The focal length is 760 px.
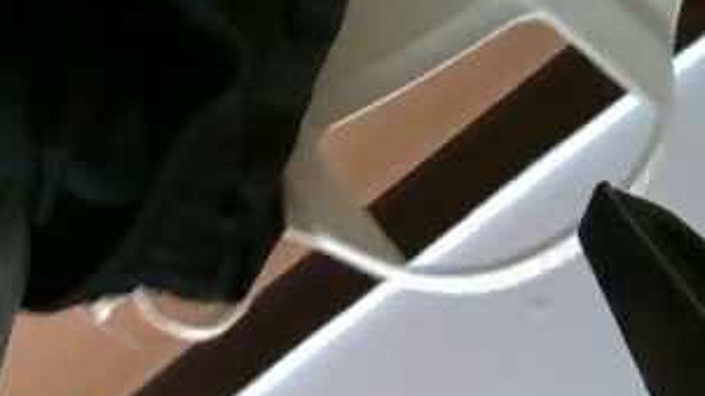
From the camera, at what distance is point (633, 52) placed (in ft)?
1.086

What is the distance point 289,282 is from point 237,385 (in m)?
0.124

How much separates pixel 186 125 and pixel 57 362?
627 millimetres

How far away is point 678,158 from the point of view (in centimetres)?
70.1

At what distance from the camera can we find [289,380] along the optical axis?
785 millimetres

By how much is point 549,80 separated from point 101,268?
617 mm

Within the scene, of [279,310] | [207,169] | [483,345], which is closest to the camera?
[207,169]

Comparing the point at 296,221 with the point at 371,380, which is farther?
the point at 371,380

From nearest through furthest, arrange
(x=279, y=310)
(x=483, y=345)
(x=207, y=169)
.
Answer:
1. (x=207, y=169)
2. (x=483, y=345)
3. (x=279, y=310)

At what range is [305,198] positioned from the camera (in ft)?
0.957

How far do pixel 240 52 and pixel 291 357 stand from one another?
1.914ft

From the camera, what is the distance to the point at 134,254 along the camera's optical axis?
0.269 metres

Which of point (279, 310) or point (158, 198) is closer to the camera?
point (158, 198)

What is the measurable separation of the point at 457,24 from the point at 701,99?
43.7cm

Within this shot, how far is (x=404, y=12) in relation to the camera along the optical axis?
374 millimetres

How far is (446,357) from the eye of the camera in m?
0.710

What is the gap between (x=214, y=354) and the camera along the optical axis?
0.839m

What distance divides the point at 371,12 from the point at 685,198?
41.1 cm

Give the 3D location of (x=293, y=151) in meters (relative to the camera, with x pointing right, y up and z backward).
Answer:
(-0.021, 0.016, -0.276)

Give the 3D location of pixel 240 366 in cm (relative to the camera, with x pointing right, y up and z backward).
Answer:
(-12.2, -18.4, -81.8)

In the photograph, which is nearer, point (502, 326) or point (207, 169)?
point (207, 169)

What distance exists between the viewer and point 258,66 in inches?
9.91

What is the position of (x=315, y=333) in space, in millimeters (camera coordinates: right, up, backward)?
(-40, -141, -790)
